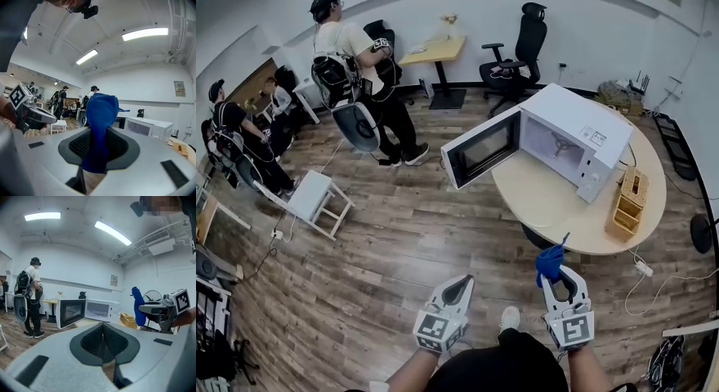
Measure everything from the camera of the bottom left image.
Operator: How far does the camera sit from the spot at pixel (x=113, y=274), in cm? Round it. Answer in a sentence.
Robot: From the lens, the spot at pixel (x=113, y=274) is about 291 cm away.
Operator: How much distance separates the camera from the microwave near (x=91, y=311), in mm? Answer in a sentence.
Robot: Along the camera's viewing axis, the microwave near (x=91, y=311) is 738 mm out.
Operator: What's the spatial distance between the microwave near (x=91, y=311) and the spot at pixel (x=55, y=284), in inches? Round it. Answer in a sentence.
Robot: The distance from the microwave near (x=91, y=311) to the spot at pixel (x=55, y=284) is 84 in.
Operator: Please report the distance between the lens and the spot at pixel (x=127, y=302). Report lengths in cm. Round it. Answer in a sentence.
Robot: The depth of the spot at pixel (x=127, y=302) is 278 cm.
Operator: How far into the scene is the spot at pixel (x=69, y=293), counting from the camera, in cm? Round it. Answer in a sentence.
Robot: Looking through the camera, the spot at pixel (x=69, y=293) is about 224 cm away.
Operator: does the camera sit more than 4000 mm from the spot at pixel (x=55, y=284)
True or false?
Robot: False.
